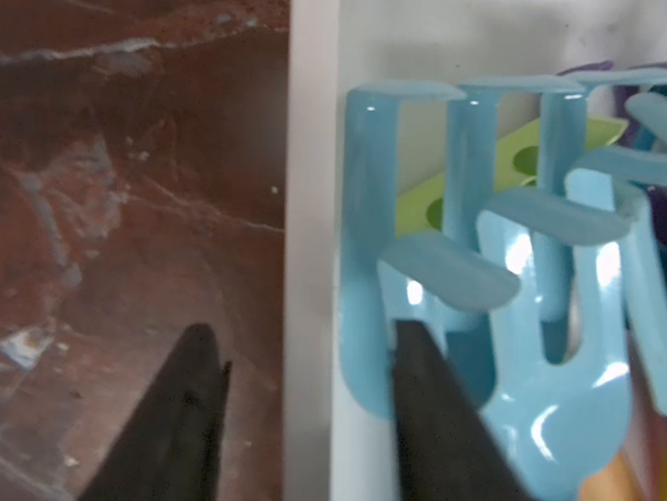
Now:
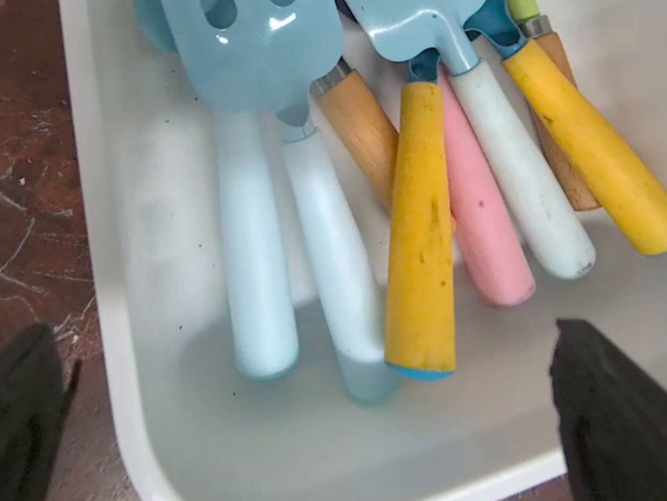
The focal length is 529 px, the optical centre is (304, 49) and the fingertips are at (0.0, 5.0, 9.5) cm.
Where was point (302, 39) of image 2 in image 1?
[578, 418]
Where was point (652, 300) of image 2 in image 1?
out of view
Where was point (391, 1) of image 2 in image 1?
out of view
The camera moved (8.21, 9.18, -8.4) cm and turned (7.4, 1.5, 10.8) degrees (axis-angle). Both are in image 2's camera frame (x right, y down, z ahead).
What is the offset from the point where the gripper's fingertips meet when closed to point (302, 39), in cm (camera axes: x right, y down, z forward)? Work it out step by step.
Match in image 1: (578, 418)
Lens distortion: small
With the camera's turn undone = (578, 418) rotated by (-7.4, -1.5, -10.8) degrees = (663, 458)
Shift in y = 458 - 39 = 419 px
Pixels from centre = 458 - 49 = 409 px
Depth = (focal length * move down - pixels from centre * move ahead) / shift = (529 * 9.18 - 409 * (-8.4)) / 419 = (4856.22 - (-3435.6)) / 419 = 8291.82 / 419 = 19.8 cm
Right of the camera = (x - centre x) * depth / focal length = (302 - 304) * 19.8 / 529 = -0.1 cm
Down from the camera = (y - centre y) * depth / focal length = (39 - 49) * 19.8 / 529 = -0.4 cm
Offset = (right, down, depth) - fingertips = (-0.1, -0.4, 19.8) - (0.0, 5.0, 9.5) = (-0.1, -5.4, 10.3) cm
Between the fingers? no
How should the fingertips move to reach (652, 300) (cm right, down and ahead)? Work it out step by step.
Match in image 1: out of view, so can't triangulate
Estimated depth: about 22.5 cm
Right of the camera: about 14.8 cm
Down from the camera: about 10.0 cm
Offset = (right, down, depth) - fingertips = (14.8, 10.0, 22.5) - (0.0, 5.0, 9.5) = (14.8, 5.0, 13.0) cm
Between the fingers? no
